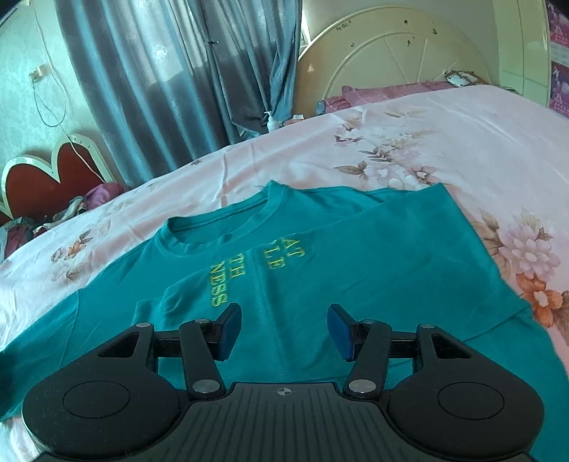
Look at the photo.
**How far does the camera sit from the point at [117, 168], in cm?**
That's 138.1 centimetres.

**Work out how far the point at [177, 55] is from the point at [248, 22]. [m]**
My estimate is 0.426 metres.

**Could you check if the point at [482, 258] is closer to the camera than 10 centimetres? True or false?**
false

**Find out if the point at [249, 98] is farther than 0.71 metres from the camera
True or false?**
true

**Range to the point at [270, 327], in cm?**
Maybe 21.6 centimetres.

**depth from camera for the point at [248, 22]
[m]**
Estimated at 1.054 metres.

